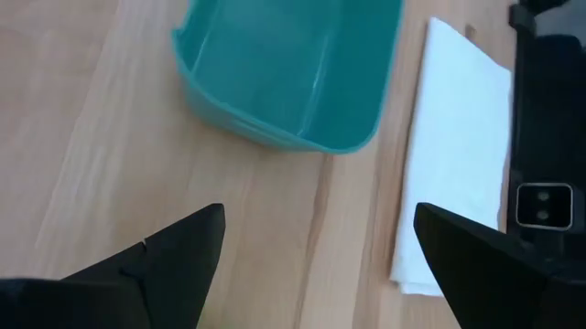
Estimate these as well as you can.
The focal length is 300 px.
Nearer to camera: pixel (x=51, y=100), or pixel (x=403, y=308)?
pixel (x=51, y=100)

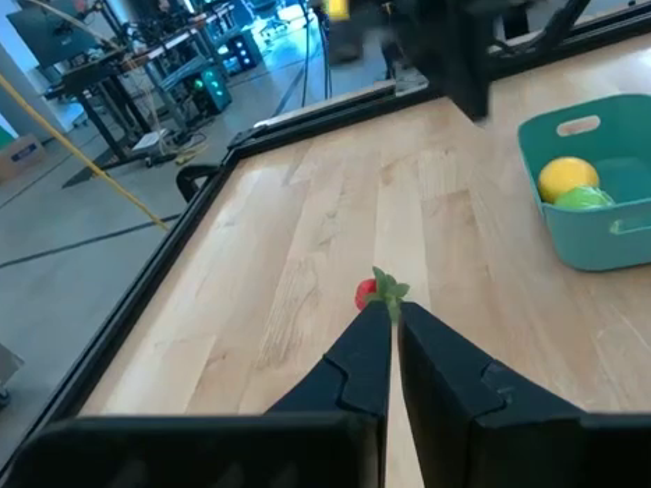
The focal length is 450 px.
Nearer to camera: pixel (x=170, y=35), or pixel (x=75, y=276)?
pixel (x=75, y=276)

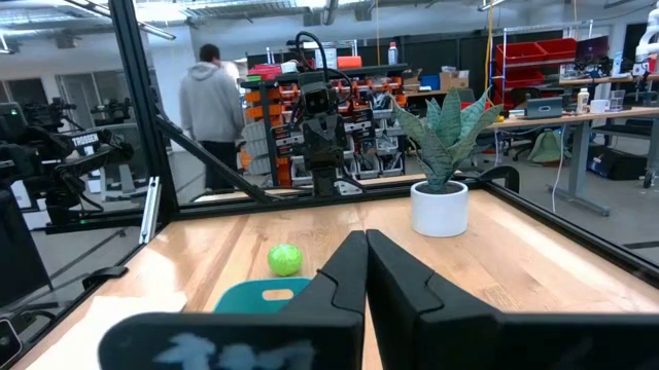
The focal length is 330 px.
Nearer to camera: pixel (x=87, y=194), or pixel (x=33, y=26)?
pixel (x=87, y=194)

